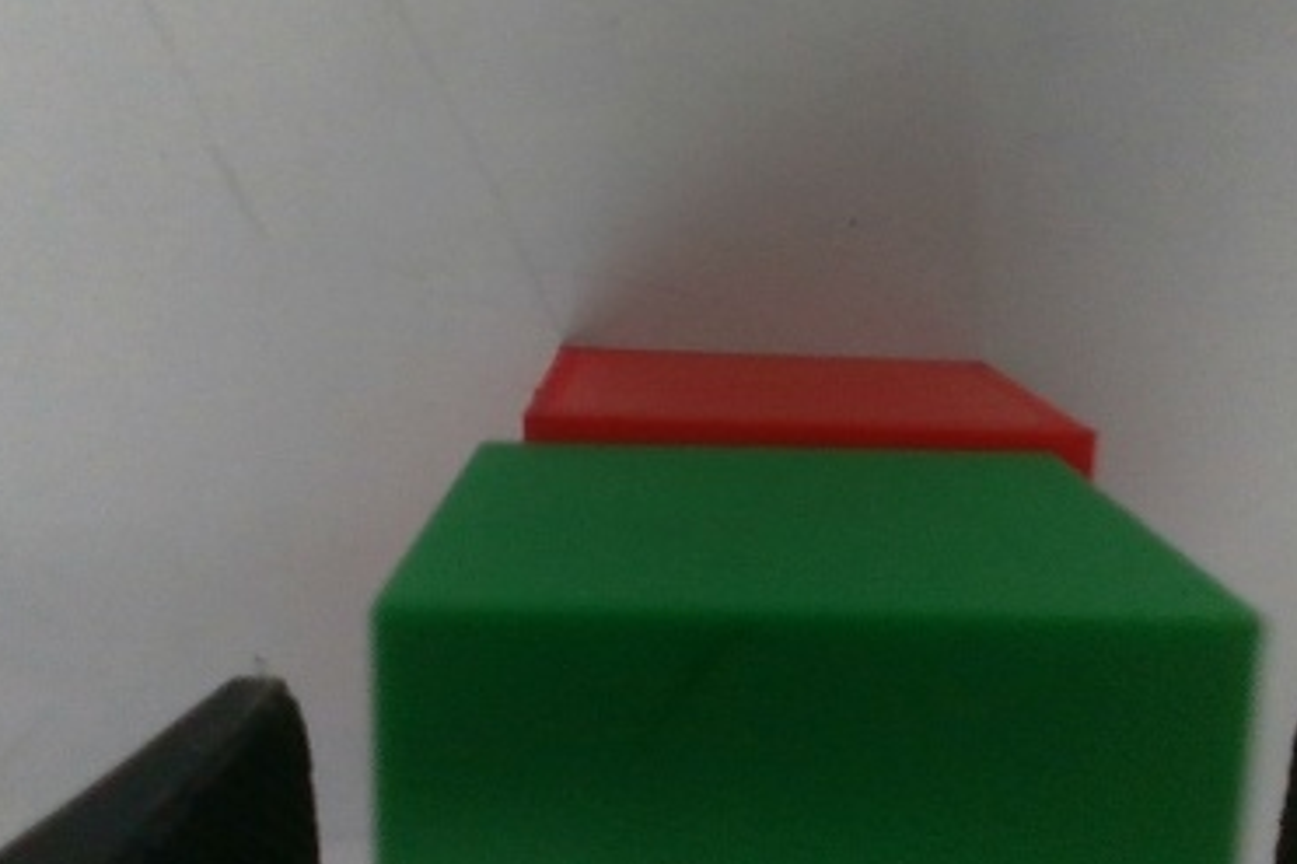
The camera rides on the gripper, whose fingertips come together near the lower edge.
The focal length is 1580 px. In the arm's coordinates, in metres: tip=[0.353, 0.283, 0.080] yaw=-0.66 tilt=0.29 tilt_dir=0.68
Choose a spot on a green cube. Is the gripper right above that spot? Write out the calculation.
Green cube: pixel (816, 697)
Spot straight below the gripper: (777, 833)
Offset right in the picture ≈ -0.001 m
Offset up in the picture ≈ 0.019 m
Picture right, in the arm's axes = (cos(yaw), sin(yaw)) = (cos(-0.66), sin(-0.66)) = (0.790, -0.613)
Picture up, in the arm's axes = (-sin(yaw), cos(yaw)) = (0.613, 0.790)
Move = offset right × picture right + offset up × picture up = -0.001 × (0.790, -0.613) + 0.019 × (0.613, 0.790) = (0.011, 0.016) m
Target = tip + move = (0.353, 0.283) + (0.011, 0.016) = (0.364, 0.299) m
Distance to move = √(0.011² + 0.016²) = 0.019 m
Lined up (within 0.02 m)? 0.019 < 0.02, so yes
